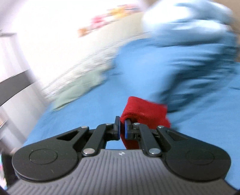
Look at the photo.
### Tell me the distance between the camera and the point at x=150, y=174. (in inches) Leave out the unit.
1.7

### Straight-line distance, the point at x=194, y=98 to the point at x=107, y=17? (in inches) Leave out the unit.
53.1

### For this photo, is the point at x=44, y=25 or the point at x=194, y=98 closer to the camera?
point at x=194, y=98

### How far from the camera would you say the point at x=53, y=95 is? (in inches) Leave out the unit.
52.7

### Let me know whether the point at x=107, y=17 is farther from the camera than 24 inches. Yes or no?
Yes

